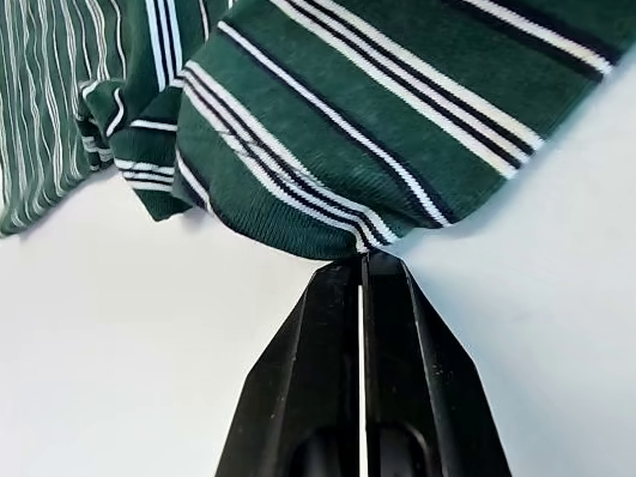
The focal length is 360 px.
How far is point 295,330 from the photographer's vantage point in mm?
68

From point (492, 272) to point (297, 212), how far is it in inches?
1.95

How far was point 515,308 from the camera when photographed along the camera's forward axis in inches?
3.21

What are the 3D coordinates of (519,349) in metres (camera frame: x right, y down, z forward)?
(0.047, 0.026, 0.082)

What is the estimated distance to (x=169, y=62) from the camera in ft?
0.504

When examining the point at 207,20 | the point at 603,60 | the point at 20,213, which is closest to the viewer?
the point at 603,60

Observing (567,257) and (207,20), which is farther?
(207,20)

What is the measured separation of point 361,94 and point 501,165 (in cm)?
3.6

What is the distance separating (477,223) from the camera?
0.270 ft

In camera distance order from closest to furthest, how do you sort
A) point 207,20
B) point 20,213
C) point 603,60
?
point 603,60
point 207,20
point 20,213

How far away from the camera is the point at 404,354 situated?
0.200 feet

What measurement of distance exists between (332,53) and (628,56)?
0.199 ft

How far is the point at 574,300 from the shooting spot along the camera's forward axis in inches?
2.96

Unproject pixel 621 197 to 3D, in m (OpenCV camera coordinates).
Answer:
(0.060, -0.008, 0.069)

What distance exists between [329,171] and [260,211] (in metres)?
0.023

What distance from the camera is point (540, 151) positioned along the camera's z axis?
0.077 meters

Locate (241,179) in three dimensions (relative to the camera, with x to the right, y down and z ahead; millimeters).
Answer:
(-21, -16, 101)

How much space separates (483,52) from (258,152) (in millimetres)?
58

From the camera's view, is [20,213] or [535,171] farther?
[20,213]

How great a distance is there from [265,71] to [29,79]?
274mm

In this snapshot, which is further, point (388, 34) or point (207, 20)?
point (207, 20)

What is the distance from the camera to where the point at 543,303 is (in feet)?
0.258

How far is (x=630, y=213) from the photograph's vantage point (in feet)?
0.225
